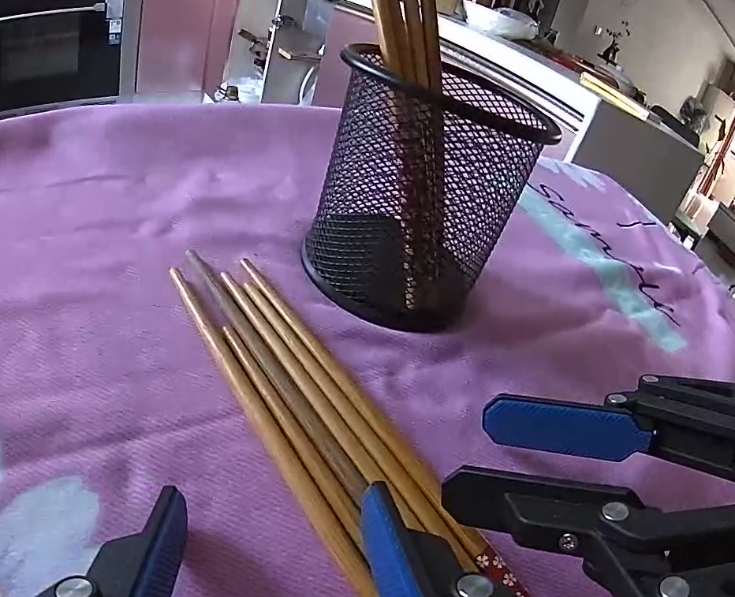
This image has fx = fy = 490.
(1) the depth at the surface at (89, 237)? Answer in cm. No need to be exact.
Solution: Maybe 18cm.
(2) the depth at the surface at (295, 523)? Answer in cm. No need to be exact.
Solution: Maybe 12cm.
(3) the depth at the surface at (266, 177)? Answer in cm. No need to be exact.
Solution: Maybe 26cm.
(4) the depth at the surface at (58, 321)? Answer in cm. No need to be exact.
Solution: Maybe 15cm.
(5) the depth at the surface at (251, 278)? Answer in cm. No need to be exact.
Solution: Maybe 19cm.
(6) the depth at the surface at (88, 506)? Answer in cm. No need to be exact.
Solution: Maybe 10cm.
